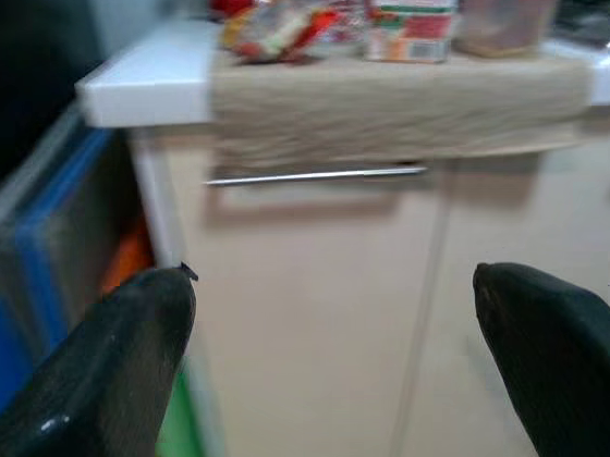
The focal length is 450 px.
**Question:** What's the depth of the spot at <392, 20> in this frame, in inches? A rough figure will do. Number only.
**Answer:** 15

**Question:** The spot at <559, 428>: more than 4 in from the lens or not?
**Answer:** No

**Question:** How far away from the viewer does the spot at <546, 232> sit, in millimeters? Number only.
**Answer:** 492

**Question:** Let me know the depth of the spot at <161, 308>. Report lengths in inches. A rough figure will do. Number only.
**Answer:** 3

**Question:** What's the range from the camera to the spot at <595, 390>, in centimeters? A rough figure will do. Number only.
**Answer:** 6

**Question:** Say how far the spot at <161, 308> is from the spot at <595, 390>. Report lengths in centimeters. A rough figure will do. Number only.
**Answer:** 7

